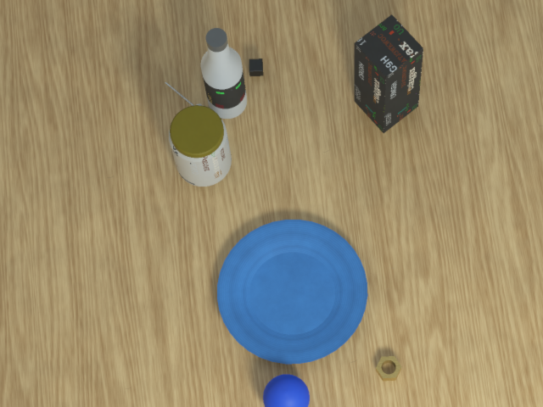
Input: For this image, is the ball at [286, 392] less than 1 m away from the camera?
Output: No
Input: Compute the depth of the point at [366, 93] in camera coordinates.
Output: 2.58 m
Input: the depth at the plate at [292, 292]?
Output: 2.56 m
Input: Tell me the distance between the camera and the point at [260, 293].
Output: 2.56 m
Input: Give me the depth of the box at [388, 73].
Output: 2.44 m
